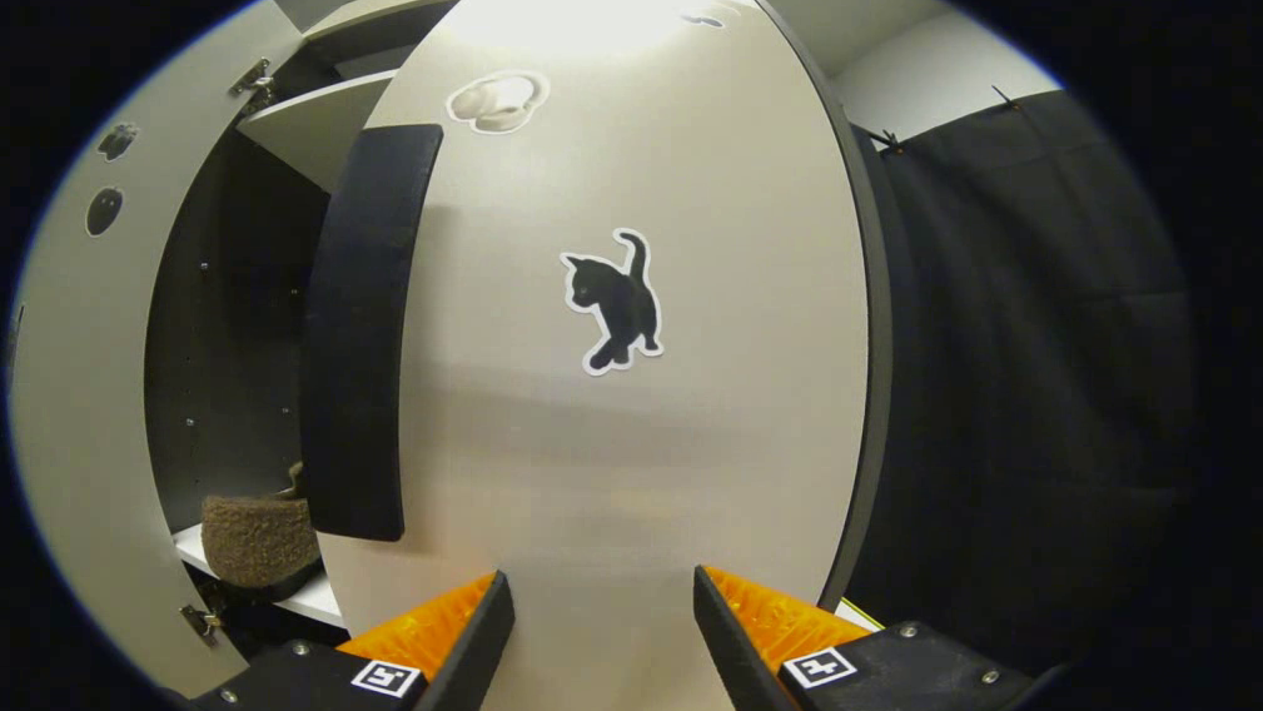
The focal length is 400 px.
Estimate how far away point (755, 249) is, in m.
0.148
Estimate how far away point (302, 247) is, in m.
0.388
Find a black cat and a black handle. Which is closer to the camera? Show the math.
Black cat: at (610, 291), depth: about 13.8 cm
Black handle: at (376, 205), depth: about 8.9 cm
Comparison: 8.9 < 13.8
Closer: black handle
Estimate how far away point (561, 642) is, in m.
0.144
